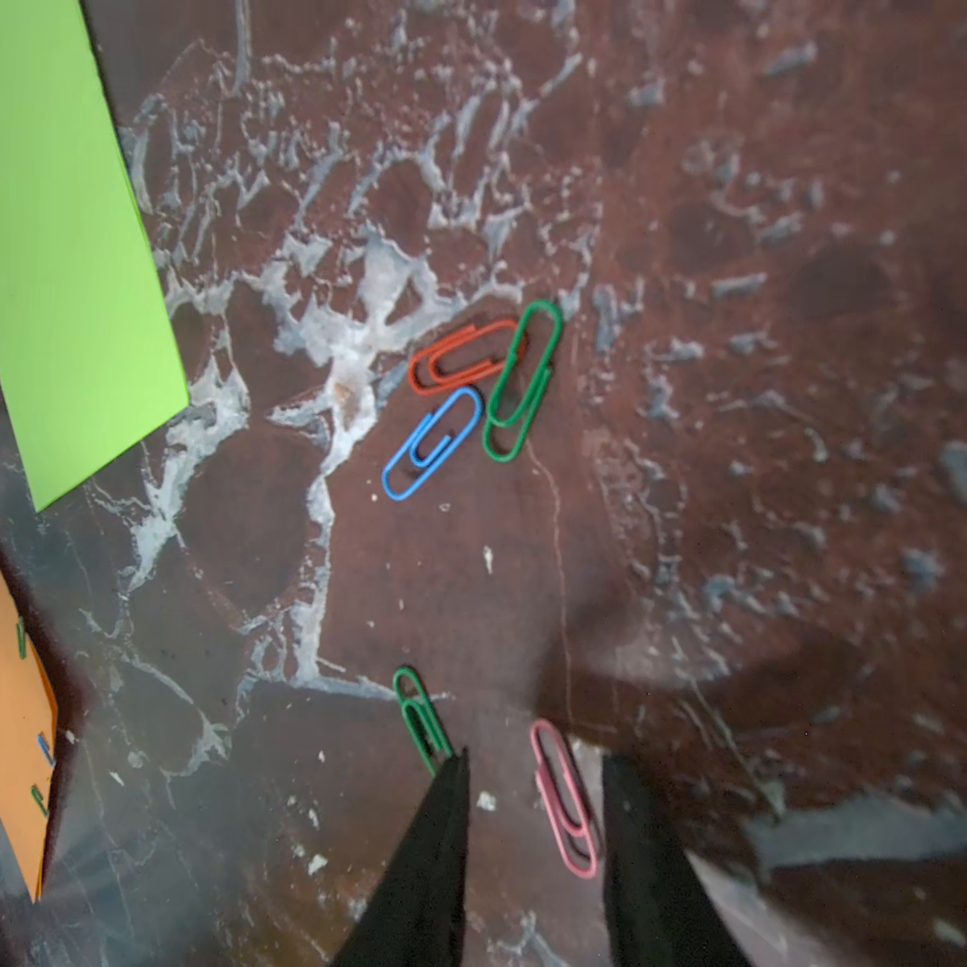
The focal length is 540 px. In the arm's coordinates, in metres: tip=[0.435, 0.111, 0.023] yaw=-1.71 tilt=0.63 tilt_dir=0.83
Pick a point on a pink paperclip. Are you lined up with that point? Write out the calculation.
Pink paperclip: at (565, 795)
Where the gripper would land if lowered vertically: (562, 755)
Offset right in the image ≈ 0.000 m
Offset up in the image ≈ -0.007 m
Image right, in the arm's axes = (cos(yaw), sin(yaw)) = (cos(-1.71), sin(-1.71)) = (-0.139, -0.990)
Image up, in the arm's axes = (-sin(yaw), cos(yaw)) = (0.990, -0.139)
Move = offset right × image right + offset up × image up = 0.000 × (-0.139, -0.990) + (-0.007) × (0.990, -0.139) = (-0.007, 0.001) m
Goal = tip + move = (0.435, 0.111) + (-0.007, 0.001) = (0.428, 0.112) m
Length of the move = √((-0.007)² + 0.001²) = 0.007 m
Lined up (within 0.02 m)? 0.007 < 0.02, so yes
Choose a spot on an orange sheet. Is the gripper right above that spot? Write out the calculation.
Orange sheet: at (2, 670)
Where the gripper would land if lowered vertically: (562, 755)
Offset right in the image ≈ -0.355 m
Offset up in the image ≈ -0.078 m (as if seen from straight overhead; perspective puts the point's pixel above the landing spot)
Image right, in the arm's axes = (cos(yaw), sin(yaw)) = (cos(-1.71), sin(-1.71)) = (-0.139, -0.990)
Image up, in the arm's axes = (-sin(yaw), cos(yaw)) = (0.990, -0.139)
Move = offset right × image right + offset up × image up = -0.355 × (-0.139, -0.990) + (-0.078) × (0.990, -0.139) = (-0.028, 0.362) m
Goal = tip + move = (0.435, 0.111) + (-0.028, 0.362) = (0.407, 0.473) m
Length of the move = √((-0.028)² + 0.362²) = 0.363 m
Lined up (within 0.02 m)? 0.363 ≥ 0.02, so no
